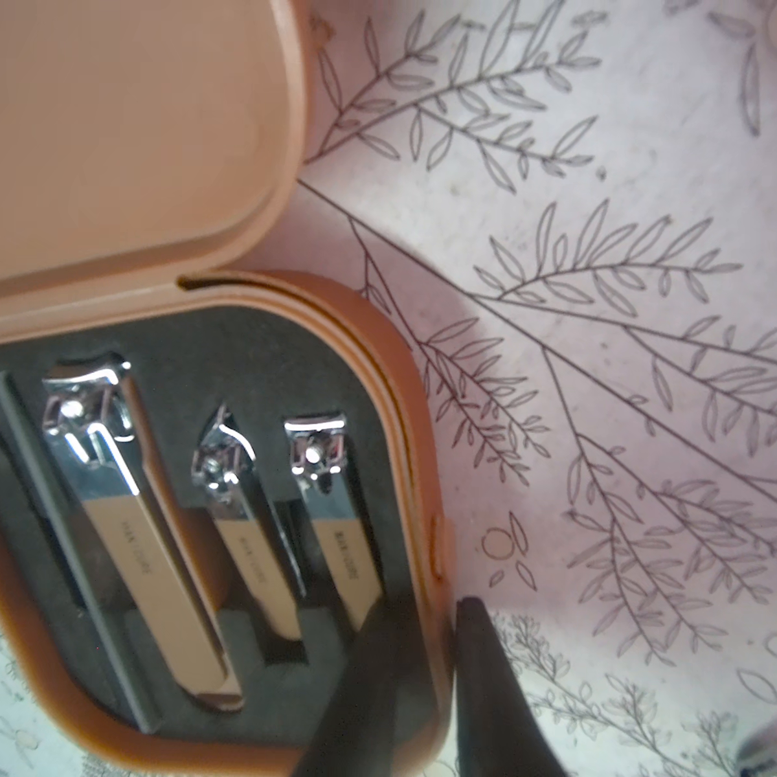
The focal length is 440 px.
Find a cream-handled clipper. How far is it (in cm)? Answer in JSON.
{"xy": [91, 403], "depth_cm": 8.2}
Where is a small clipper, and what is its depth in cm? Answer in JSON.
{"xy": [316, 435], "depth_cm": 8.2}
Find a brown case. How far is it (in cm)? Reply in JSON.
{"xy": [113, 122], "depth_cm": 7.4}
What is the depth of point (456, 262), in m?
0.081
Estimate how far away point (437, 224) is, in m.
0.080
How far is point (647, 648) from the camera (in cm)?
9.9
